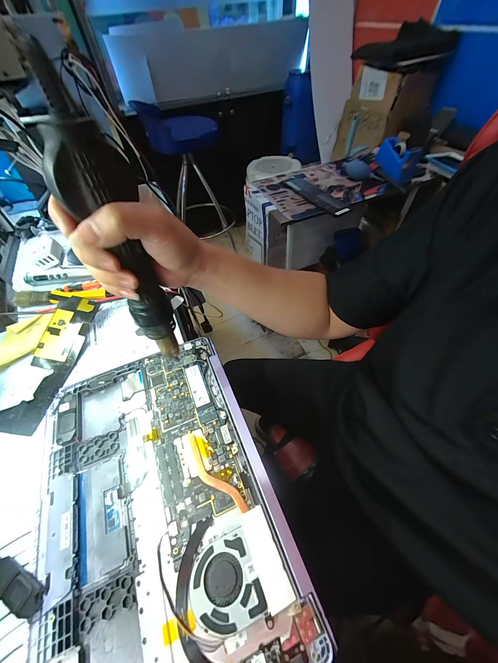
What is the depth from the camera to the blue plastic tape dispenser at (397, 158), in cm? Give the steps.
Edge pixels: (376, 152), (416, 170)
Physical size parallel to the image plane ≈ 14.2 cm
Size in pixels = √((416 − 376)² + (170 − 152)²) = 44 px
Focal length ≈ 240 px
Distance = focal length × physical size / size in pixels = 240 × 14.2 / 44 = 77.5 cm
